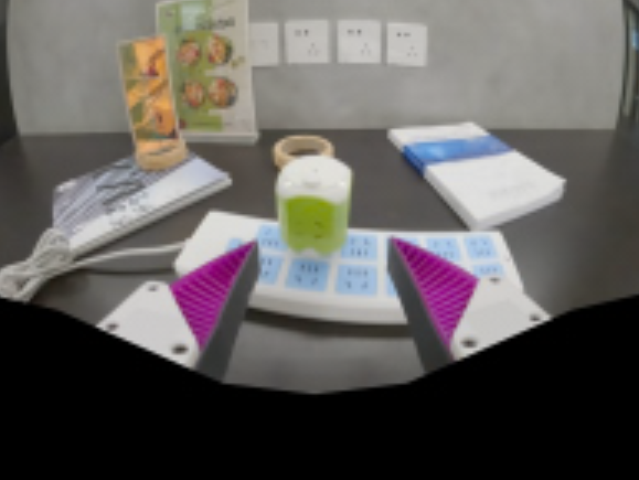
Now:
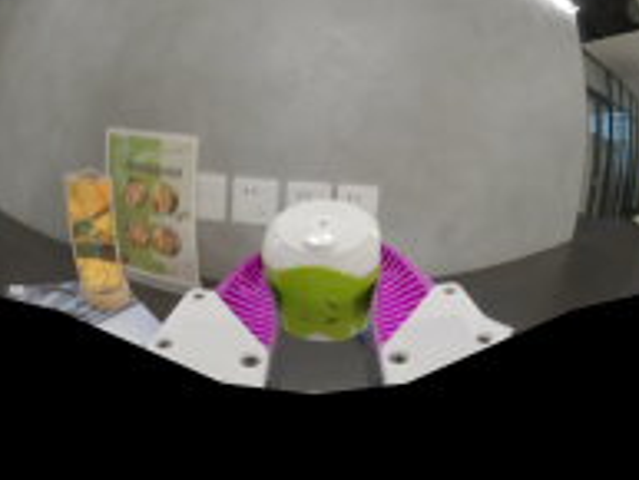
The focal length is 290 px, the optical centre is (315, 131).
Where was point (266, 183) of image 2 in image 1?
[317, 24]
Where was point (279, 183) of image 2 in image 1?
[329, 23]
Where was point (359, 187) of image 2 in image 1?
[408, 24]
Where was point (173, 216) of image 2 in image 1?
[229, 65]
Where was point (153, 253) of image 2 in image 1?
[210, 108]
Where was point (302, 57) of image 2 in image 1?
out of view
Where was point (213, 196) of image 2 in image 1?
[266, 43]
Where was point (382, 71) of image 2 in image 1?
out of view
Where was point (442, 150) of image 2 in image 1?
out of view
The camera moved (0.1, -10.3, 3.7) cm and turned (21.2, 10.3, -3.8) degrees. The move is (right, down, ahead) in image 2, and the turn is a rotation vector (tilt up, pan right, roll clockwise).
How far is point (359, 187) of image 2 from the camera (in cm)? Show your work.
In image 1: (408, 24)
Lens distortion: too large to triangulate
Depth by eye ≈ 57.9 cm
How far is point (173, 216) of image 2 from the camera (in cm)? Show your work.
In image 1: (229, 65)
Lens distortion: too large to triangulate
Depth by eye ≈ 47.4 cm
